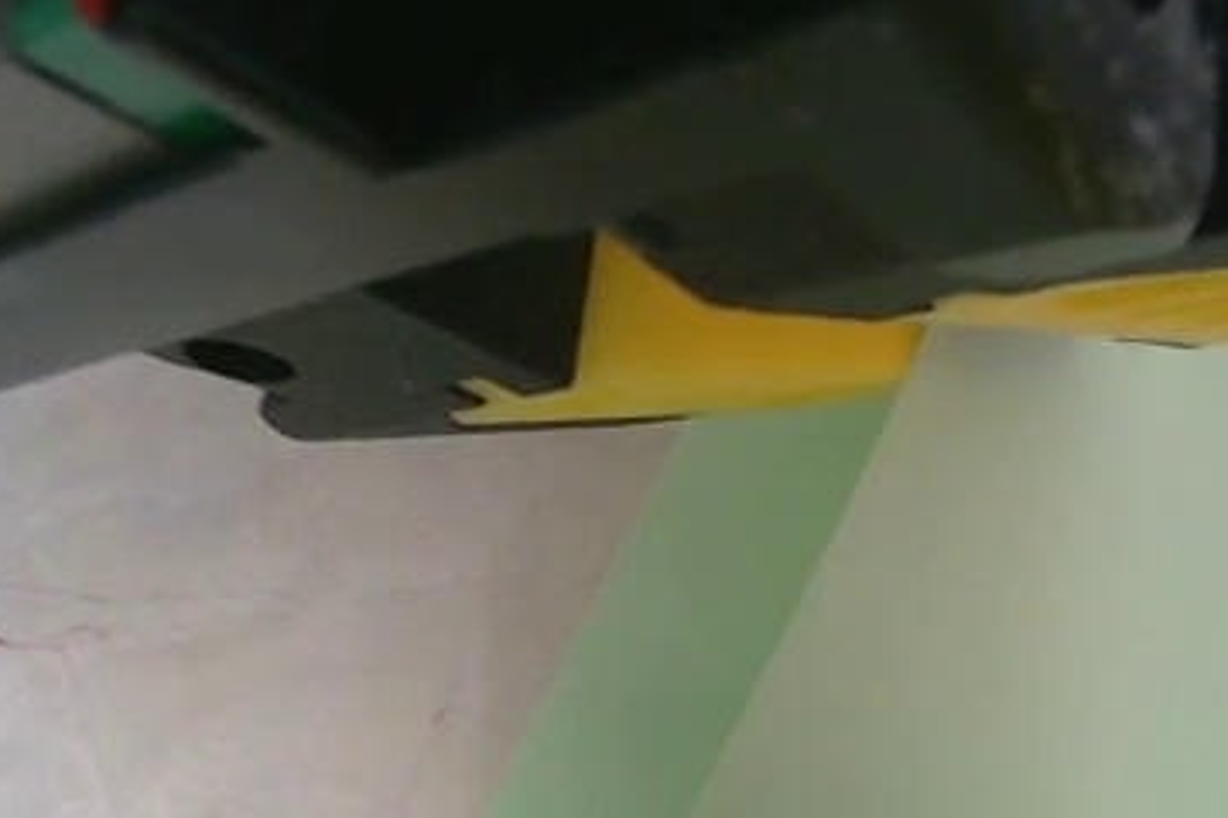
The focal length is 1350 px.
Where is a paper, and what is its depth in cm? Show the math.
Location: (689, 614)
Edges: (583, 631), (741, 713)
Span in the image = √((741 − 583)² + (713 − 631)²) = 178 px
Actual span ≈ 1.9 cm
Distance = focal length × actual span ÷ span in the image = 1350 × 1.9 ÷ 178 = 14.4 cm
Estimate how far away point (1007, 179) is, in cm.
4.0
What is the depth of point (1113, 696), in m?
0.150
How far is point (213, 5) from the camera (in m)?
0.040
